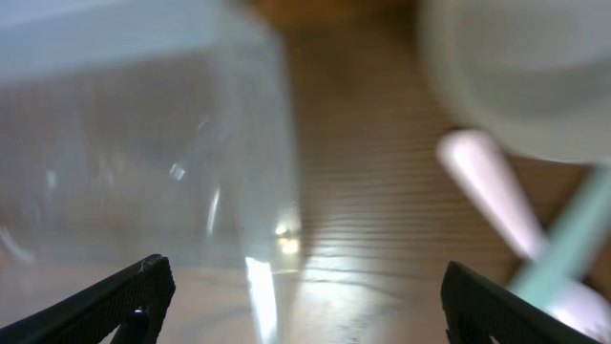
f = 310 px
Calculate the end-effector-frame translation, excluding approach, that aligns the gripper with the spoon.

Right 93 mm, then up 8 mm

tcp to the spoon along the approach axis, how far

89 mm

